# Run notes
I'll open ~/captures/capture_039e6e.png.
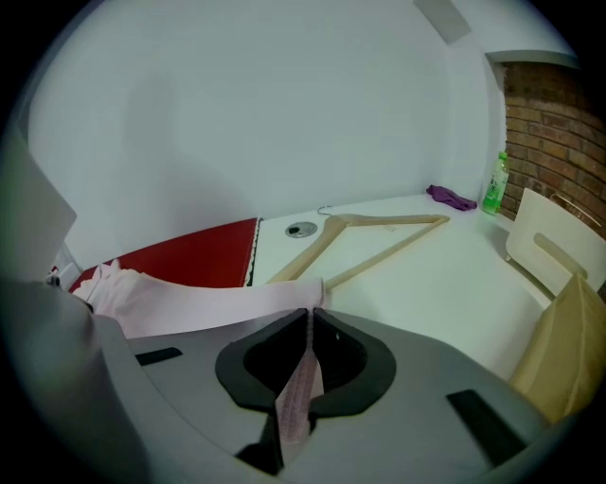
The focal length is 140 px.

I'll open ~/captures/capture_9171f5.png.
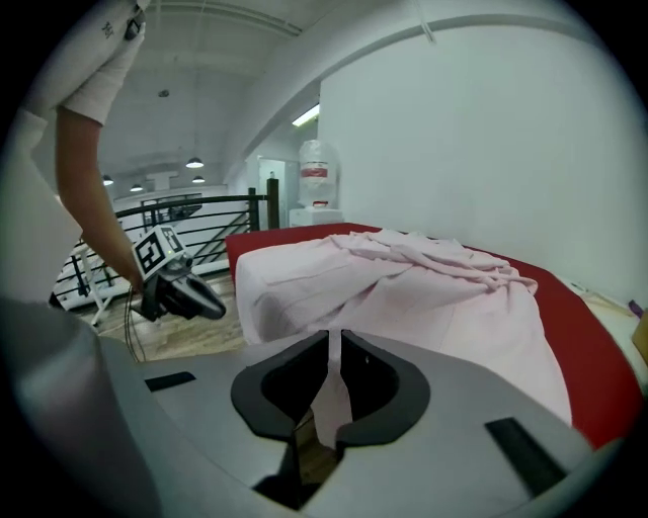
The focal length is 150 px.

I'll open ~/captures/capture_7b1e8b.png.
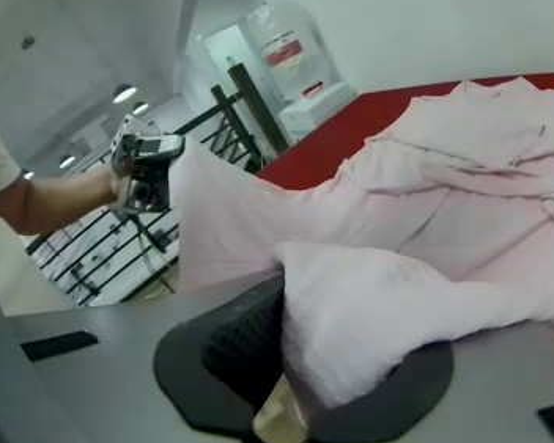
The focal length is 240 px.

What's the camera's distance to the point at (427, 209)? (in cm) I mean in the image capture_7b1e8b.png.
~33.0cm
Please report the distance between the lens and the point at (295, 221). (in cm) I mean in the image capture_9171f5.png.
~103.6cm
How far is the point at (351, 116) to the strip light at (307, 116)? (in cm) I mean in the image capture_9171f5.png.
~285.1cm
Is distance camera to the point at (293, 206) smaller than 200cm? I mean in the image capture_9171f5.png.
no
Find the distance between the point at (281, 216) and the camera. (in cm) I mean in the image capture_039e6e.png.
~36.5cm
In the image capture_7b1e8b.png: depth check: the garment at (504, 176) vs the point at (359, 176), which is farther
the point at (359, 176)
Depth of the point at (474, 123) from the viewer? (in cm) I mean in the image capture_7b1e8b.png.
~36.6cm
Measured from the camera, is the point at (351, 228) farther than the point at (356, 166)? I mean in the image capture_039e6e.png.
no
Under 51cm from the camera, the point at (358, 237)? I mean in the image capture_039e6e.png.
yes
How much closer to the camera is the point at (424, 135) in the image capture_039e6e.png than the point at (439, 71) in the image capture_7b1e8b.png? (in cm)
22.5cm
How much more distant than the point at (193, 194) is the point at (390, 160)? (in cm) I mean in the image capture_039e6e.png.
~6.0cm
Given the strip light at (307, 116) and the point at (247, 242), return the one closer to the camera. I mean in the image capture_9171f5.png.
the point at (247, 242)
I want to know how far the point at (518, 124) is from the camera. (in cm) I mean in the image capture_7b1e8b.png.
~27.0cm
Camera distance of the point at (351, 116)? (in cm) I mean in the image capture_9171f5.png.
~85.4cm
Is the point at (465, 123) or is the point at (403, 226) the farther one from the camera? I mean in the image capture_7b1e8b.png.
the point at (465, 123)
